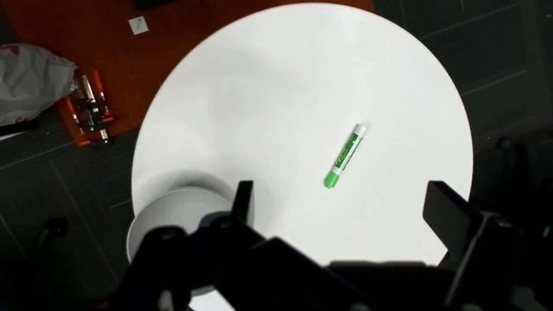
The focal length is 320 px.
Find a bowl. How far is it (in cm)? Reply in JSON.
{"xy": [182, 209], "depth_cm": 51.3}
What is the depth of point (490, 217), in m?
0.121
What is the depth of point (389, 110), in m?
0.524
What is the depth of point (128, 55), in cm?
113.0
